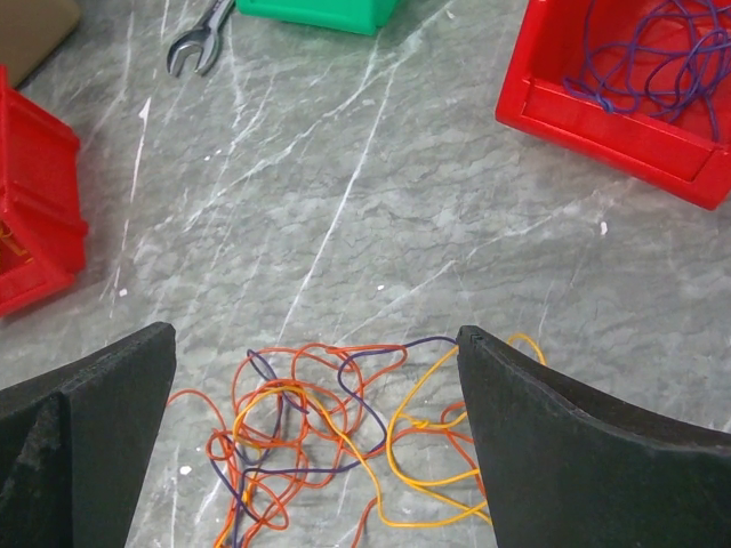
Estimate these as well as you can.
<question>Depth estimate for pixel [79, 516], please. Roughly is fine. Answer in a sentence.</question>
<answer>I'd say 0.09 m.</answer>
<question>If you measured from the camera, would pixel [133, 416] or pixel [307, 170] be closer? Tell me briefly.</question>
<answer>Looks like pixel [133, 416].</answer>
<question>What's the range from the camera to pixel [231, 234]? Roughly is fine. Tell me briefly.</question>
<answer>Estimated at 0.35 m.</answer>
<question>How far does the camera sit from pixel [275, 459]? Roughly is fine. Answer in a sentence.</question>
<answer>That's 0.30 m.</answer>
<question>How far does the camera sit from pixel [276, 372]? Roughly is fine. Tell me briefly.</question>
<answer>Roughly 0.31 m.</answer>
